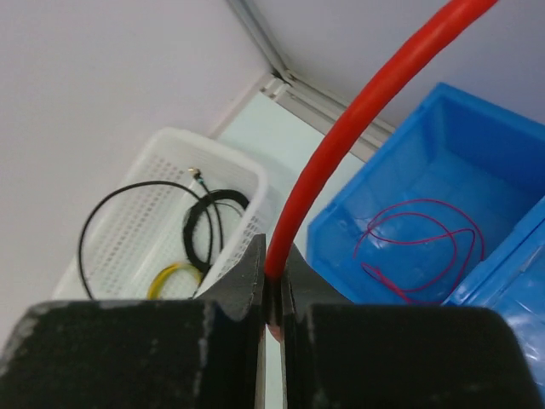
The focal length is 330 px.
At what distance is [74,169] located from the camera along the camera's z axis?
1.762 ft

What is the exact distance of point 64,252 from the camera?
61.3 cm

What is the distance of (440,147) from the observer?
0.409 metres

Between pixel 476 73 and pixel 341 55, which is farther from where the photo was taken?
pixel 341 55

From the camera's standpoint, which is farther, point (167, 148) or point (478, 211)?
point (167, 148)

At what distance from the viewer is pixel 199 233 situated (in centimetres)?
55.6

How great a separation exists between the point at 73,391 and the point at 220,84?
2.083 ft

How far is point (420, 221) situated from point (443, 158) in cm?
8.7

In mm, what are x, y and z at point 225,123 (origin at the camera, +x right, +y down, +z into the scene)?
(-98, -158, 639)

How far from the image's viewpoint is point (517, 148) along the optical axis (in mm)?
313

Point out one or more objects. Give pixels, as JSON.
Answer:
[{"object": "red cable", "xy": [358, 128]}, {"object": "thin red wire", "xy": [414, 240]}]

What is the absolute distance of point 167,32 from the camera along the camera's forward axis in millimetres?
505

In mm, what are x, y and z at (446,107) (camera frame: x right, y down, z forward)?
(178, -103, 345)

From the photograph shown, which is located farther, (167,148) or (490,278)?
(167,148)

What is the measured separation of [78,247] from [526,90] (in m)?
0.587

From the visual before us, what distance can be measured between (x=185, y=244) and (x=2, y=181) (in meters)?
0.279

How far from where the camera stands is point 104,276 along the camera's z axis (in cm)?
55.8

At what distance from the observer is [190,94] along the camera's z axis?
58.5 centimetres
